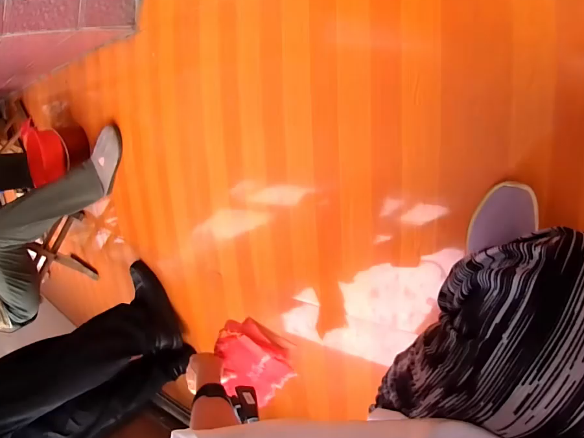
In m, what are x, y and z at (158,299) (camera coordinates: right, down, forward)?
(-0.391, 0.227, 1.099)

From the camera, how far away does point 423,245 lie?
23.38 inches

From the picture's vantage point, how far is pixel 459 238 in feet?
1.814

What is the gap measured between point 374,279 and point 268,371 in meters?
0.260

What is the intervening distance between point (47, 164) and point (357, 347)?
1.006m

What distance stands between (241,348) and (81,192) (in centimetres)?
68.1

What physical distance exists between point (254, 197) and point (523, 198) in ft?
1.637

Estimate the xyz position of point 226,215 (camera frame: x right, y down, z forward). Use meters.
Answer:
(-0.142, -0.008, 0.853)

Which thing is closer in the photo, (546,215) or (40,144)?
(546,215)

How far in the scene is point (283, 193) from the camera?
741 mm

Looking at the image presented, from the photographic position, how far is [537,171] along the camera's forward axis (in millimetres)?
457

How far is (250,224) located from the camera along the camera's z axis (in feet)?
2.681

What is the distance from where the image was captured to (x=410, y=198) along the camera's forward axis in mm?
586

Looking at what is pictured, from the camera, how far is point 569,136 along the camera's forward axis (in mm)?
416

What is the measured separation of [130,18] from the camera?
33.87 inches

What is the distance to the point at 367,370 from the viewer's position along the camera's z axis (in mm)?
746

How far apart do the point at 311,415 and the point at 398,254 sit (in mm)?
504

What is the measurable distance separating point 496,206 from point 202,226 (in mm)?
653

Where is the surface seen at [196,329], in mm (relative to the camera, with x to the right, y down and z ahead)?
(-280, 311, 1093)
